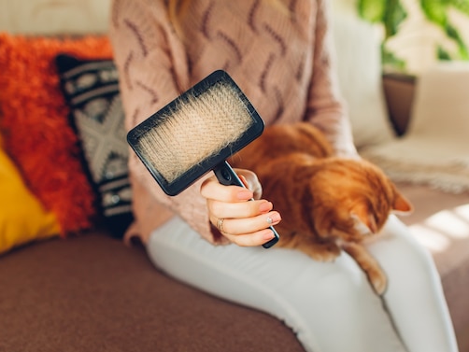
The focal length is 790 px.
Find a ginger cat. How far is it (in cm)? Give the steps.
Pixel: (322, 195)
Opposite edges: (259, 137), (386, 277)
Apparent span = √((386 - 259)² + (277 - 137)²) = 189 px
Actual span ≈ 34.7 cm
Depth = focal length · actual span / apparent span = 790 · 34.7 / 189 = 145.0 cm
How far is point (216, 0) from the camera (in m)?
1.649
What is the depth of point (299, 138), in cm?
162.2
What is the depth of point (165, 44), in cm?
155.8
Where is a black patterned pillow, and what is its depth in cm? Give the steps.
Pixel: (99, 133)
Opposite edges: (82, 60), (121, 235)
Apparent span = √((121 - 82)² + (235 - 60)²) = 179 px
Actual span ≈ 40.2 cm
Depth = focal length · actual span / apparent span = 790 · 40.2 / 179 = 177.4 cm
